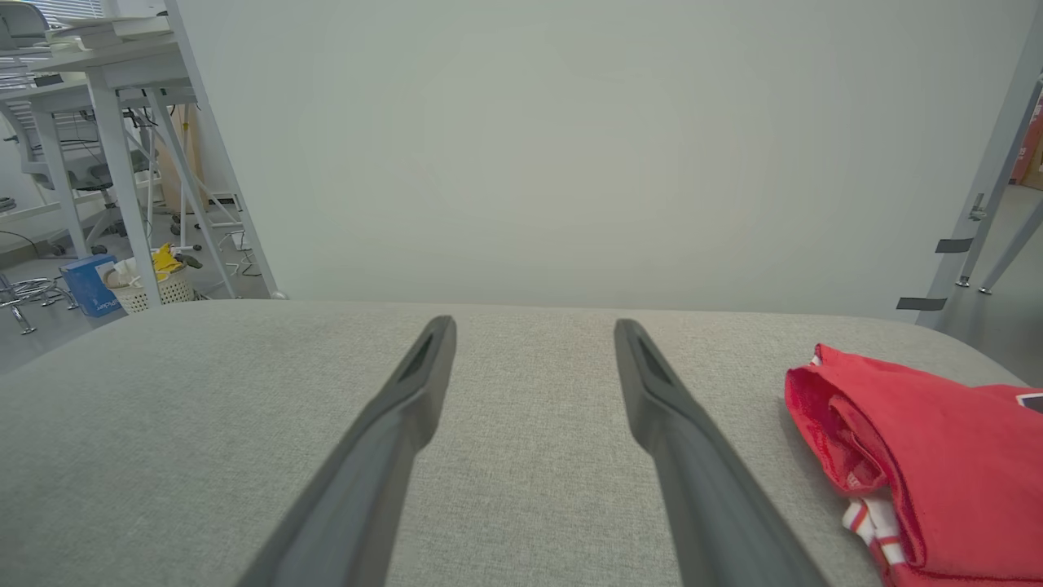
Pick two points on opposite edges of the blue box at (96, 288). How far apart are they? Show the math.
True size ≈ 21.0 cm
Edge pixels: (85, 259), (106, 313)
Size in pixels = √((106 - 85)² + (313 - 259)²) = 58 px
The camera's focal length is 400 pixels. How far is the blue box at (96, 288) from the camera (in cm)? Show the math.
Depth = focal length · true size / size in pixels = 400 · 21.0 / 58 = 144.8 cm
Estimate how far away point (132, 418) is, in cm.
33.1
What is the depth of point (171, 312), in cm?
54.4
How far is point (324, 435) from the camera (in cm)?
29.7
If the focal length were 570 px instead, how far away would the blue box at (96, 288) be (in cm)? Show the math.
Depth = focal length · true size / size in pixels = 570 · 21.0 / 58 = 206.4 cm
